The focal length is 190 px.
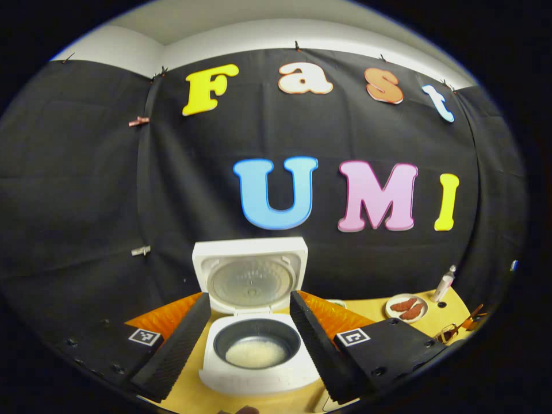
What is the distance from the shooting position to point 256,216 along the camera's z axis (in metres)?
0.752

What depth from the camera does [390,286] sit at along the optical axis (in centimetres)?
65.7

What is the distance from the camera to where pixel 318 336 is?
0.077 m

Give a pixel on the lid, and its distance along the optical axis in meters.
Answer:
[249, 278], 0.395 meters

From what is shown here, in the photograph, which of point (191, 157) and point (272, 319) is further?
point (191, 157)

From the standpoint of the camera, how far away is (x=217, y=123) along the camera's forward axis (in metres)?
0.700

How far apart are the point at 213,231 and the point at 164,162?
1.465 feet

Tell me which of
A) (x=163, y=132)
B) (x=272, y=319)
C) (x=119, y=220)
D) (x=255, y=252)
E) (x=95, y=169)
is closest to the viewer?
(x=255, y=252)

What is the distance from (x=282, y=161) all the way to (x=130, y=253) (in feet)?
2.744

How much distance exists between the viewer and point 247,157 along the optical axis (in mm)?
717

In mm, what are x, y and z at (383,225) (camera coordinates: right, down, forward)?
(445, 81, 658)

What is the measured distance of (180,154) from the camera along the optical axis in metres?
0.728

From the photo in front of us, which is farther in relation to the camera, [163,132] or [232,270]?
[163,132]

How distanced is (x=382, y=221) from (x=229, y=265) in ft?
2.013

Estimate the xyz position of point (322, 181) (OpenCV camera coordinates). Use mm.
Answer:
(182, -112, 694)

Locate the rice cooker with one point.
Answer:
(258, 368)

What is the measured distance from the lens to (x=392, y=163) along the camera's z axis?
0.617 meters

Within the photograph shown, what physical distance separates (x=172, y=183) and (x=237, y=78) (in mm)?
657

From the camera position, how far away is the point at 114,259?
21.52 inches
